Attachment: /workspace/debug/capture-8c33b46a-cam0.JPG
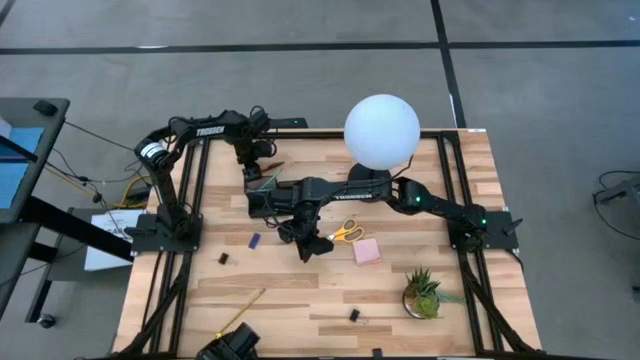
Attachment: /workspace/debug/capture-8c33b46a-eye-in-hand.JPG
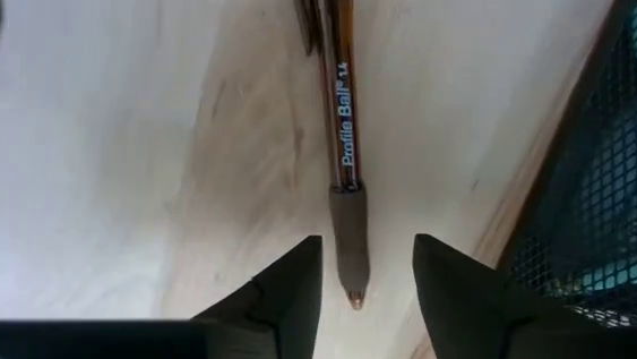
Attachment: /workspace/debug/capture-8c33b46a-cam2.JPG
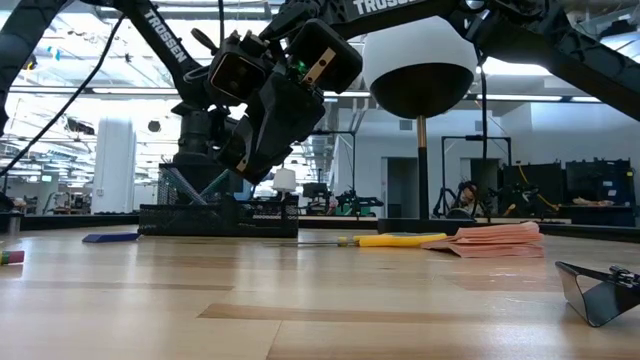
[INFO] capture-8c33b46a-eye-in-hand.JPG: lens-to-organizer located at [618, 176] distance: 113 mm.
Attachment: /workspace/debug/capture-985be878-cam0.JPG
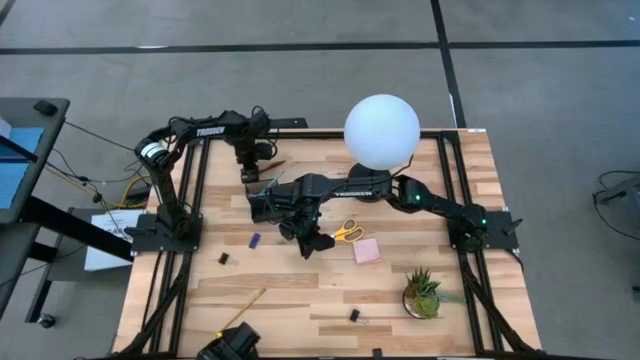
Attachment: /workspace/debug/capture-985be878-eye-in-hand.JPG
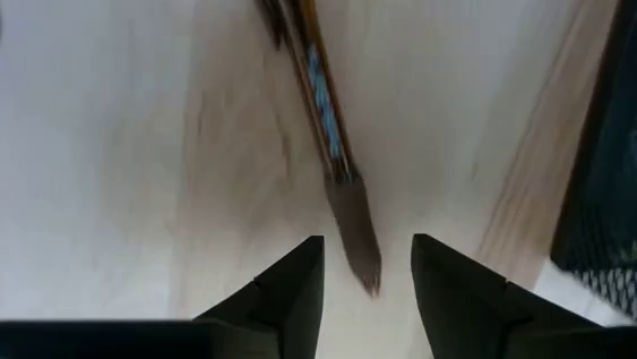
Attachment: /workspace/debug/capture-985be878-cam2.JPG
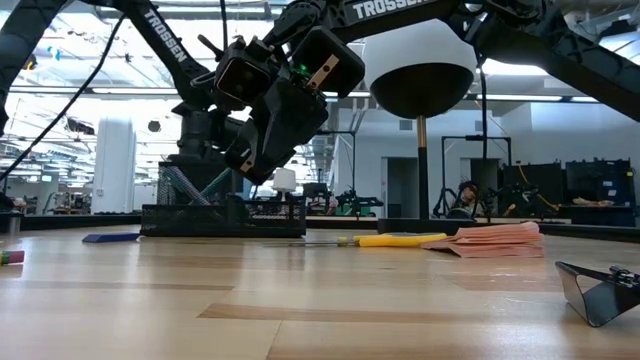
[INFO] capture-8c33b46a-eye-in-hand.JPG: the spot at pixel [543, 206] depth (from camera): 115 mm.
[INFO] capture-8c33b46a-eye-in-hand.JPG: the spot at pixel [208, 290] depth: 112 mm.
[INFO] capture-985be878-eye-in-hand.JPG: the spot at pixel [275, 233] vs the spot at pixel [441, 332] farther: The spot at pixel [275, 233].
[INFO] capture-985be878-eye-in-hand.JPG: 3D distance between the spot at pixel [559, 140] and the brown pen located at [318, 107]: 73 mm.
